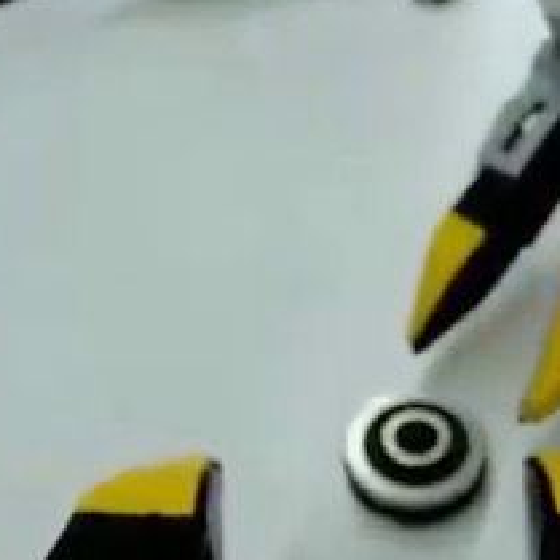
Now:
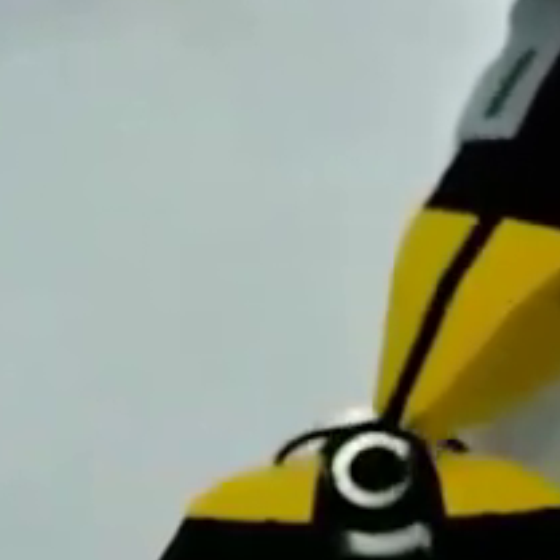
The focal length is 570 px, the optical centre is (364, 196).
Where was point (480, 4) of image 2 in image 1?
[487, 55]
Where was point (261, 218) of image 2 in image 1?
[310, 240]
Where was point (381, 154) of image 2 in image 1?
[411, 188]
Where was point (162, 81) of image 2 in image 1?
[196, 113]
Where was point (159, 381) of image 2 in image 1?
[233, 376]
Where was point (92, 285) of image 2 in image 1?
[157, 293]
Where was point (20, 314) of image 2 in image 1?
[86, 318]
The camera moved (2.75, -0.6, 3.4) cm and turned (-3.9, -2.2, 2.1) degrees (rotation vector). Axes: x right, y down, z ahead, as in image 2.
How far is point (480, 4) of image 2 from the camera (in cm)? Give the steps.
Same point in image 1: (487, 55)
Lens distortion: too large to triangulate
Estimated depth ~ 43.1 cm
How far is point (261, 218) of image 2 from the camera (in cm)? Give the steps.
Same point in image 1: (310, 240)
Lens distortion: small
Corrected for the turn = (310, 240) rotated by (3.9, 2.2, -2.1) degrees = (333, 203)
Shift in x = 333 - 261 = 72 px
Pixels from centre = 333 - 364 = -31 px
Depth = (focal length * move right - pixels from centre * move ahead) / shift = (570 * 2.75 - (-31) * 3.4) / 72 = (1567.5 - (-105.4)) / 72 = 1672.9 / 72 = 23.2 cm
